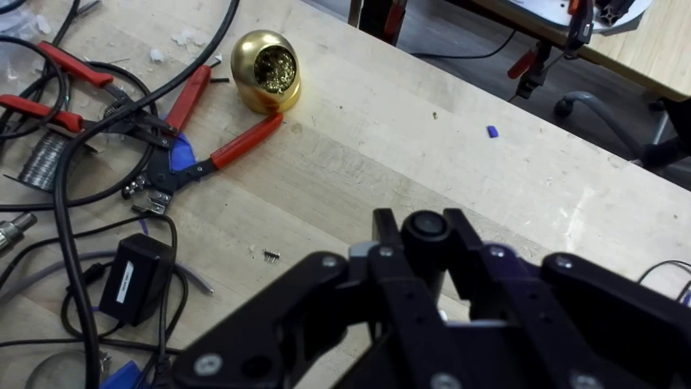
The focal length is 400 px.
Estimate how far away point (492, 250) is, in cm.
12.8
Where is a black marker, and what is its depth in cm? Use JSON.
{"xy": [428, 229], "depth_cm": 14.5}
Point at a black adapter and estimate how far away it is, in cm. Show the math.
Pixel: (137, 278)
Edge pixels: (119, 321), (154, 238)
Size in the image = √((154 - 119)² + (321 - 238)²) = 90 px
Actual size ≈ 7.5 cm
Distance = focal length × actual size / size in the image = 400 × 7.5 / 90 = 33.3 cm
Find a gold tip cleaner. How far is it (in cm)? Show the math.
Pixel: (267, 70)
Edge pixels: (254, 31), (279, 111)
Size in the image = √((279 - 254)² + (111 - 31)²) = 84 px
Actual size ≈ 8.0 cm
Distance = focal length × actual size / size in the image = 400 × 8.0 / 84 = 38.1 cm
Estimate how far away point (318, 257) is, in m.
0.12
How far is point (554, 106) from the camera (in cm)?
149.7
